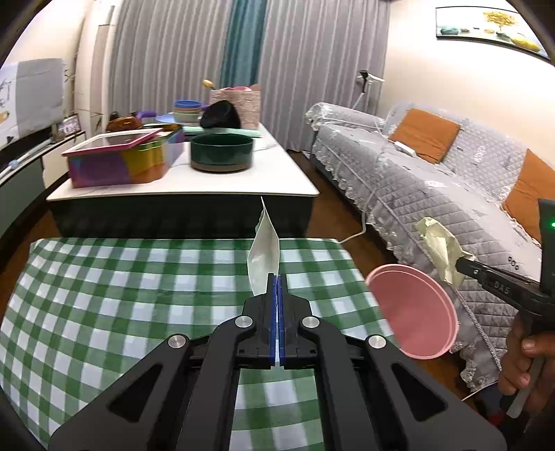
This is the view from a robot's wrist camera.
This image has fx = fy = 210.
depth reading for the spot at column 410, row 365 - 2.0 inches
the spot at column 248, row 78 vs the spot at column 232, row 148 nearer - The spot at column 232, row 148
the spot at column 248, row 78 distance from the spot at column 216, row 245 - 74.6 inches
